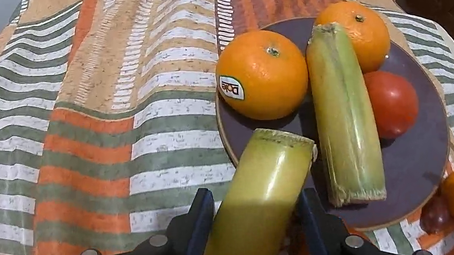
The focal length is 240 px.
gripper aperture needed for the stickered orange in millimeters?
57 millimetres
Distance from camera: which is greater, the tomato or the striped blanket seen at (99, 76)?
the striped blanket
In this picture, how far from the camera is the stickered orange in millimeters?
136 millimetres
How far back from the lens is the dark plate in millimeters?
152 millimetres
